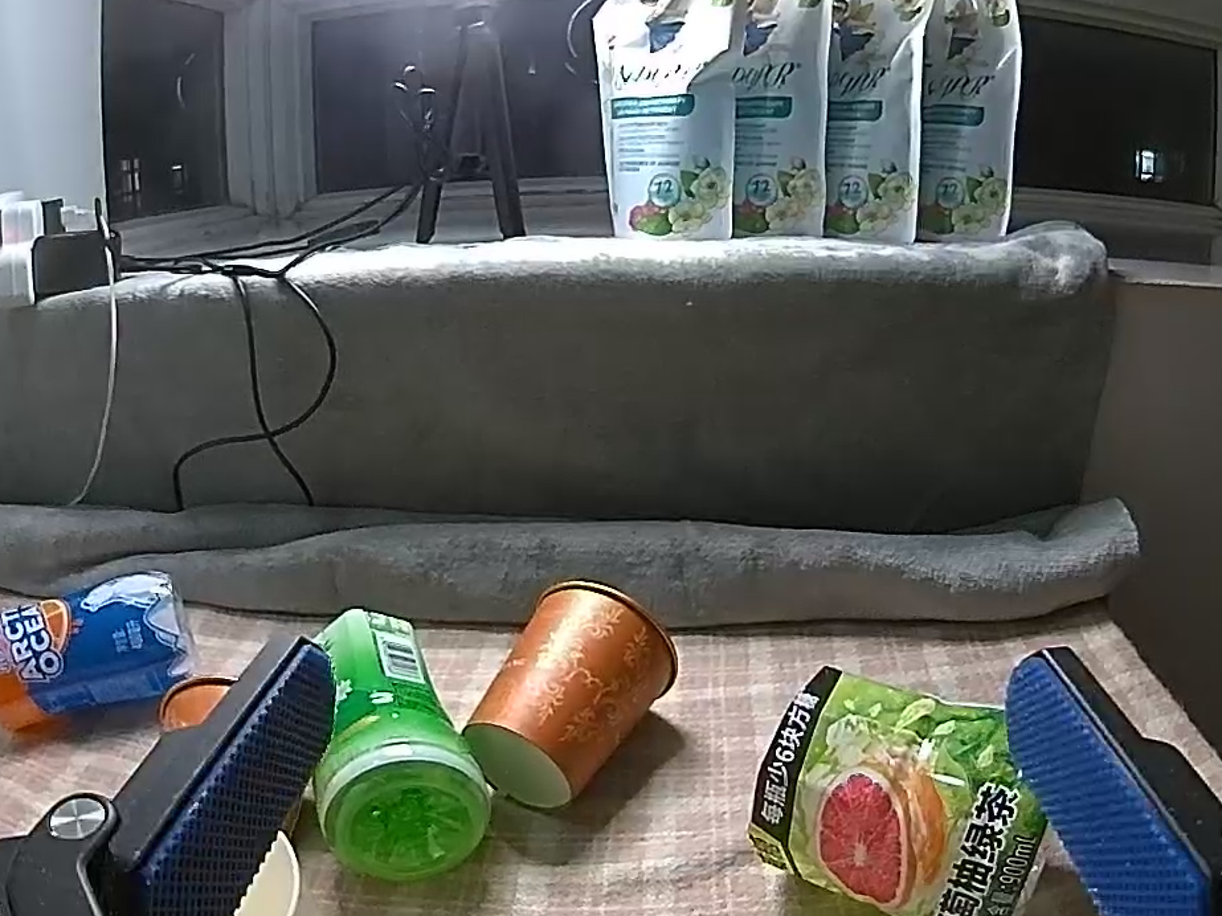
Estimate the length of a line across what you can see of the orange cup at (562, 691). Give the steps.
True span ≈ 5.9 cm
Edges: (513, 650), (622, 742)
Span in the image = sqrt((622 - 513)^2 + (742 - 650)^2) = 143 px
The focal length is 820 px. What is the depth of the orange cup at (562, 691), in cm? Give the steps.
Distance = focal length * true span / span in the image = 820 * 5.9 / 143 = 33.8 cm
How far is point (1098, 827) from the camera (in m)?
0.078
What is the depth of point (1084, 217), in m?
1.145
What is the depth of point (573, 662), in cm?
31.8
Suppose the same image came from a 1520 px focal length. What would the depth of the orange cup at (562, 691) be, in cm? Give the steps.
Distance = focal length * true span / span in the image = 1520 * 5.9 / 143 = 62.7 cm
